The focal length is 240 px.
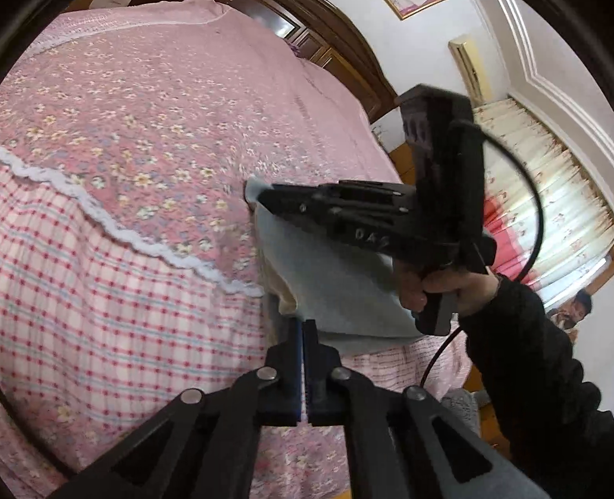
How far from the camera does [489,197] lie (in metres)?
1.97

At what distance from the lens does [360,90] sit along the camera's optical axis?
189.5 centimetres

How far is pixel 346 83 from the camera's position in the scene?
1801 millimetres

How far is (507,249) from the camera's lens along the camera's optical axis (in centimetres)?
174.9

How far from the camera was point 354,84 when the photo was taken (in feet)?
6.01

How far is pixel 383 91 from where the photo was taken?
1.95 meters

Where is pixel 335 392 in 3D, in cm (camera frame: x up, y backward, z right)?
(-4.7, -7.2, 1.0)

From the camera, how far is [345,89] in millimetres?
1703

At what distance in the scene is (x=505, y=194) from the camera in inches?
72.92

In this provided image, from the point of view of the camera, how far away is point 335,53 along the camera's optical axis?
1535 mm
